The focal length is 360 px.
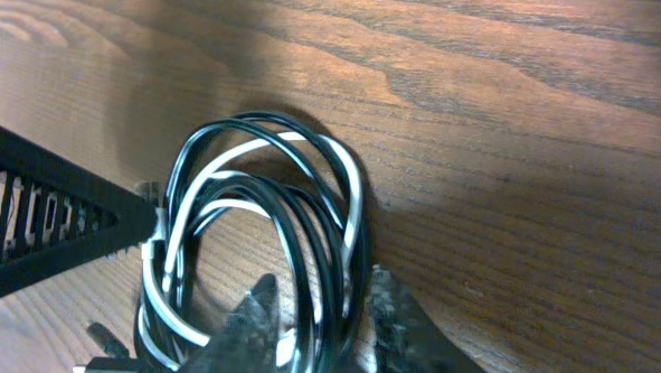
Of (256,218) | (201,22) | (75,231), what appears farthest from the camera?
(201,22)

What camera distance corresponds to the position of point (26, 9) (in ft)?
0.916

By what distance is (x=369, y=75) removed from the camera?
0.450ft

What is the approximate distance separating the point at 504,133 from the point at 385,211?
0.045m

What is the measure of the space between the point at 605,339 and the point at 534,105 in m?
0.067

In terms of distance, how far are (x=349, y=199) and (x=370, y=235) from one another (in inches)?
0.58

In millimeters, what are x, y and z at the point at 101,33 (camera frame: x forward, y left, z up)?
(225, 148, 99)

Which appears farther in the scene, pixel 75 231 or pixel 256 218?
pixel 256 218

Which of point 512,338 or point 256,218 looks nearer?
point 512,338

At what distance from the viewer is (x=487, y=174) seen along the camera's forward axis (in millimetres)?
115

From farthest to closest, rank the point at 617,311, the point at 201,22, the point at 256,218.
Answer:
the point at 201,22
the point at 256,218
the point at 617,311

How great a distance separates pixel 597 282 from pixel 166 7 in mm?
230

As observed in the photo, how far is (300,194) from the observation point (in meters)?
0.137

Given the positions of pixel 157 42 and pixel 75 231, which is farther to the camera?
pixel 157 42

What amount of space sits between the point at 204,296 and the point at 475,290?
0.366ft

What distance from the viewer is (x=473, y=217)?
11.5 cm

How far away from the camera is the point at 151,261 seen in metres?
0.157

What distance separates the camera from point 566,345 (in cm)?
10.1

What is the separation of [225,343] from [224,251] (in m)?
0.096

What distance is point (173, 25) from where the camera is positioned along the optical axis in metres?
0.193

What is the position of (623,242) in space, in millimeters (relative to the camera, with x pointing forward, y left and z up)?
(98, -77, -15)

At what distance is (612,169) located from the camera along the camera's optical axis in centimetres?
10.1

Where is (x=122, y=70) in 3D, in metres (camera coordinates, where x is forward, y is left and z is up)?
(0.209, 0.124, 0.069)
